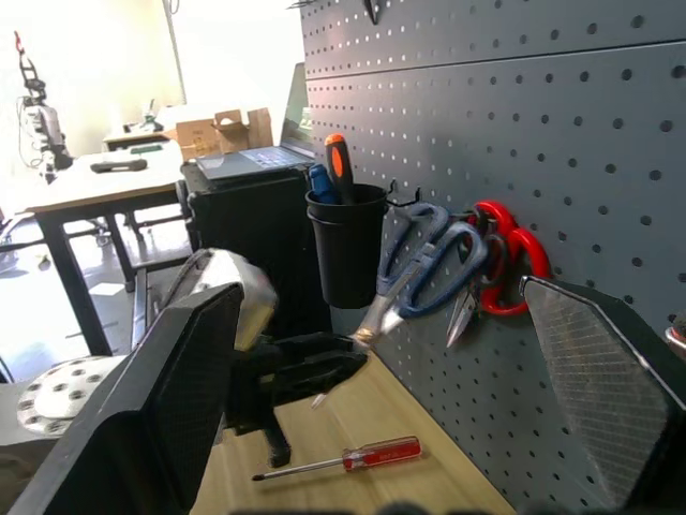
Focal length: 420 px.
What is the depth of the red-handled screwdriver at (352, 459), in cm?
44.2
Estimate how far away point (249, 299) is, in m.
0.223
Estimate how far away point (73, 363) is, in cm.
25.0
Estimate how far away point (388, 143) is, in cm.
44.0
